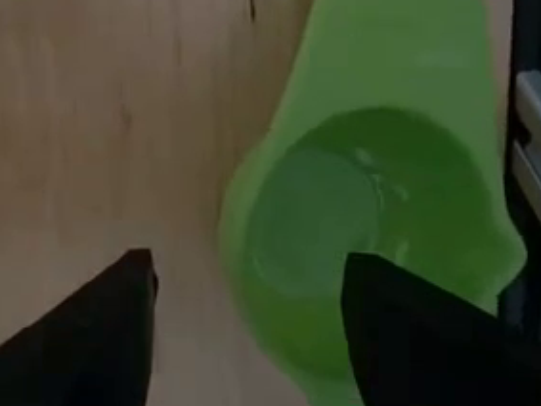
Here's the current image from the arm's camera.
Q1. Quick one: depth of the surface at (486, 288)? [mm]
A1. 143

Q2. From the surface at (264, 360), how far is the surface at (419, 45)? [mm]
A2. 91

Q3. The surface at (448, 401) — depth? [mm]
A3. 74

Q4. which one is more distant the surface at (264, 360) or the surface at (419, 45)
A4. surface at (264, 360)

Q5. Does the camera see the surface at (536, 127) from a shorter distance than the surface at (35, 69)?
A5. No

